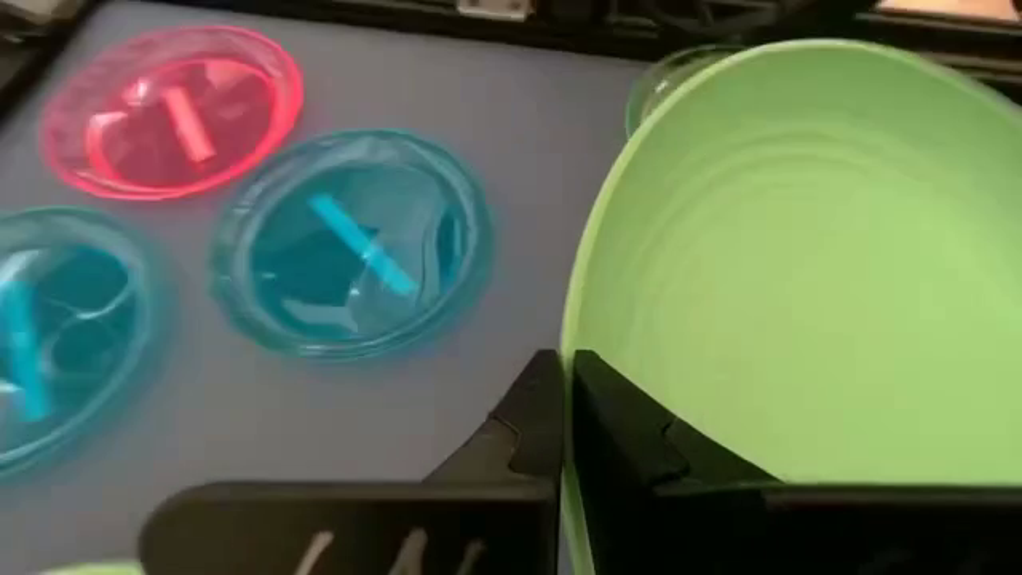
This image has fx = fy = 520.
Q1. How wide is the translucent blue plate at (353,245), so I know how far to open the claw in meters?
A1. 0.161 m

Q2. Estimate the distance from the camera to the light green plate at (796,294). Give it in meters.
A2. 0.151 m

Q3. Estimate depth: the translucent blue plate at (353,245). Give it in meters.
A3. 0.297 m

